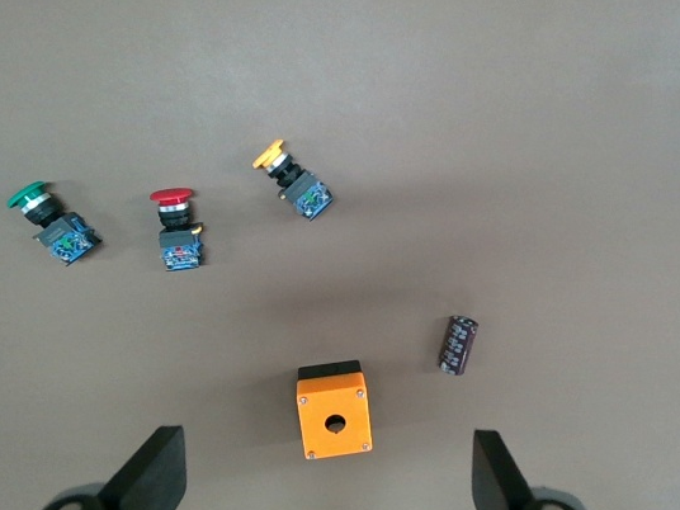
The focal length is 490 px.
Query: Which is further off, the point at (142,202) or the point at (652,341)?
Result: The point at (652,341).
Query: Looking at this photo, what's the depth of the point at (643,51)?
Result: 0.496 m.
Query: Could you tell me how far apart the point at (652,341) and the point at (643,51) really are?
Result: 0.339 m.
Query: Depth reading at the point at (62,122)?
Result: 0.483 m.
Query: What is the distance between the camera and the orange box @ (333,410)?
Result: 0.508 m.
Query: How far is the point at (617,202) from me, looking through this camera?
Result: 0.535 m.
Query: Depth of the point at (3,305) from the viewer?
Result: 0.523 m.
